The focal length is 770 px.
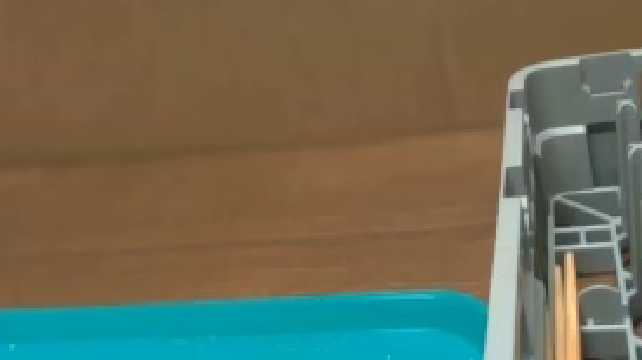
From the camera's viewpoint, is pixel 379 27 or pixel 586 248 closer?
pixel 586 248

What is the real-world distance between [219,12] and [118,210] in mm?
183

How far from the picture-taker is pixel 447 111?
0.629m

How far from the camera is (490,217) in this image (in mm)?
493

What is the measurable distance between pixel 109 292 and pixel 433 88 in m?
0.292

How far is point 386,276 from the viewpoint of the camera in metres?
0.464

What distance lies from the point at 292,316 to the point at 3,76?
0.461 meters

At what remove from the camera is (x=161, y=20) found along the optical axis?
0.671 metres

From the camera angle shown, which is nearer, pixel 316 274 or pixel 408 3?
pixel 316 274

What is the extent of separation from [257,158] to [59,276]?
0.627ft

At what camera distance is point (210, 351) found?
435mm

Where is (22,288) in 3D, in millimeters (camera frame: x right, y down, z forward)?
(-207, 76, 564)

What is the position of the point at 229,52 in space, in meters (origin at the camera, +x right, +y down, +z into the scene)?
(-0.076, -0.109, 0.665)

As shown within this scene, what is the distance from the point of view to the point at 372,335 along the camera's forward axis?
1.349ft

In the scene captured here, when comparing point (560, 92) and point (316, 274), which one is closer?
point (560, 92)

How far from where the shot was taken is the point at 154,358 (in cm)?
44.1

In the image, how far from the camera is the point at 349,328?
0.421 meters

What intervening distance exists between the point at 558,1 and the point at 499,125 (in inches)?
4.47

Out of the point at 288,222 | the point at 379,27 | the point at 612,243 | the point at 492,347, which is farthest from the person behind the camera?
the point at 379,27

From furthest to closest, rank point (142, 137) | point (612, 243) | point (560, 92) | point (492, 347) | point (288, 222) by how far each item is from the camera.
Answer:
point (142, 137), point (288, 222), point (560, 92), point (612, 243), point (492, 347)

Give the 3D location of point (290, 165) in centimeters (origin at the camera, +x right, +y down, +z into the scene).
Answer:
(-2.3, -1.2, 64.6)

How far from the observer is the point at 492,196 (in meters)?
0.518

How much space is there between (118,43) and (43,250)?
196mm
